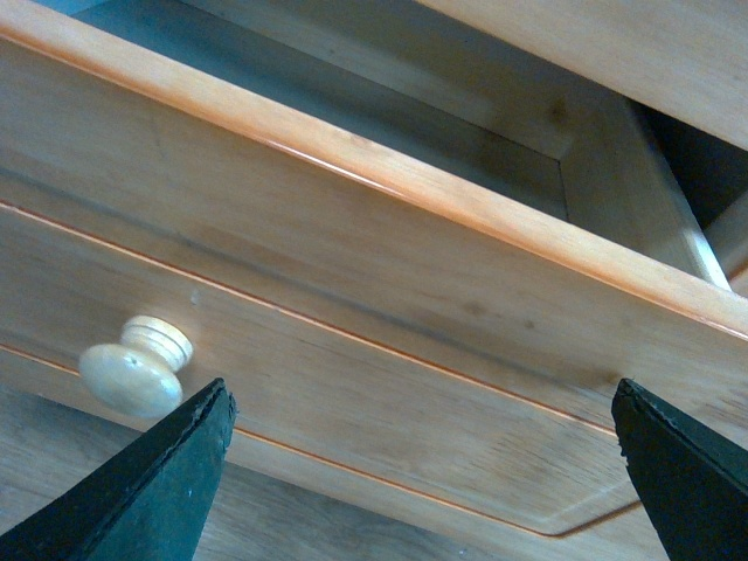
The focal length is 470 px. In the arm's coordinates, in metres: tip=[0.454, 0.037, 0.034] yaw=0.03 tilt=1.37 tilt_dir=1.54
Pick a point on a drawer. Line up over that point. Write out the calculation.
Drawer: at (409, 329)
Spot straight below the gripper: (411, 390)
Error right in the image ≈ -0.004 m
Error up in the image ≈ 0.008 m
Image right, in the arm's axes = (cos(yaw), sin(yaw)) = (cos(0.03), sin(0.03)) = (1.000, 0.030)
Image up, in the arm's axes = (-sin(yaw), cos(yaw)) = (-0.030, 1.000)
Move = error right * image right + error up * image up = -0.004 * (1.000, 0.030) + 0.008 * (-0.030, 1.000) = (-0.004, 0.008) m
Goal = tip + move = (0.454, 0.037) + (-0.004, 0.008) = (0.450, 0.045) m
Distance to move = sqrt((-0.004)^2 + 0.008^2) = 0.009 m
Lined up before moving (within 0.02 m)? 0.009 < 0.02, so yes
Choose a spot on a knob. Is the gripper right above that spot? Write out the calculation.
Knob: at (136, 366)
Spot straight below the gripper: (411, 390)
Error right in the image ≈ -0.061 m
Error up in the image ≈ 0.009 m
Image right, in the arm's axes = (cos(yaw), sin(yaw)) = (cos(0.03), sin(0.03)) = (1.000, 0.030)
Image up, in the arm's axes = (-sin(yaw), cos(yaw)) = (-0.030, 1.000)
Move = error right * image right + error up * image up = -0.061 * (1.000, 0.030) + 0.009 * (-0.030, 1.000) = (-0.061, 0.007) m
Goal = tip + move = (0.454, 0.037) + (-0.061, 0.007) = (0.393, 0.044) m
Distance to move = sqrt((-0.061)^2 + 0.007^2) = 0.061 m
Lined up (within 0.02 m)? 0.061 >= 0.02, so no
